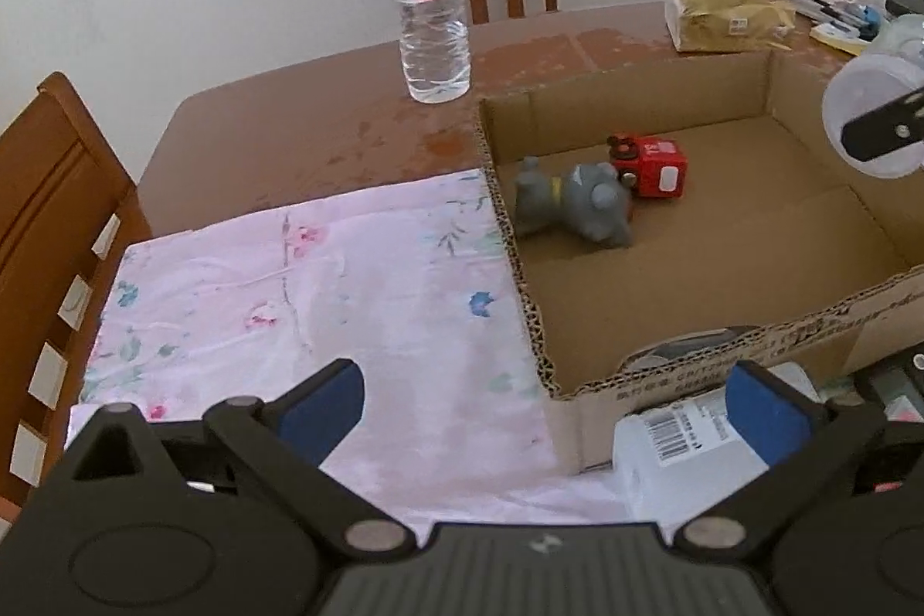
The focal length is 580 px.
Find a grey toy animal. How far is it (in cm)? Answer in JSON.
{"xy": [588, 200], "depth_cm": 33.4}
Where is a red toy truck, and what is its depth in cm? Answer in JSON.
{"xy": [652, 165], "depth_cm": 36.7}
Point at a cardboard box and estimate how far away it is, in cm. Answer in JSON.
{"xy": [832, 266], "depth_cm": 32.8}
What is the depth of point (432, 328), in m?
0.33
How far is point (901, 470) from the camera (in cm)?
7.9
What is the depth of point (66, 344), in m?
0.37
